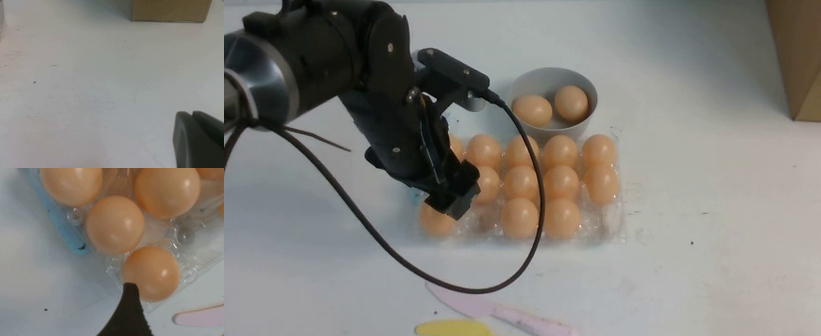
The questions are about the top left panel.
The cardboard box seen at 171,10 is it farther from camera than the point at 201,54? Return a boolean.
true

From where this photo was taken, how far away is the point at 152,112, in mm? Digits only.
283

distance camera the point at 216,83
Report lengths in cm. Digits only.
32

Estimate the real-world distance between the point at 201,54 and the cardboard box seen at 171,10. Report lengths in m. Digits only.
0.13

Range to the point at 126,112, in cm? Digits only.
29

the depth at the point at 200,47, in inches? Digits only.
15

